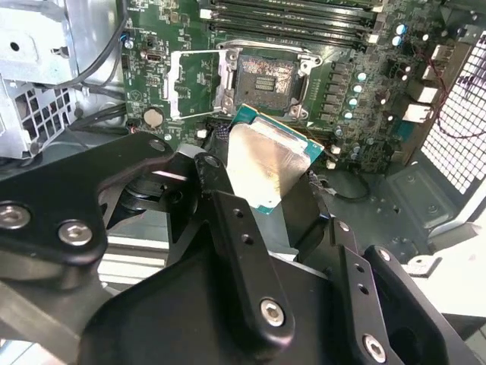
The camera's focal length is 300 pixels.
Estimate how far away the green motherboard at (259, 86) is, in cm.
30.5
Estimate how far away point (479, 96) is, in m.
0.237
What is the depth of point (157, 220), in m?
0.251
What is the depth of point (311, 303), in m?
0.078
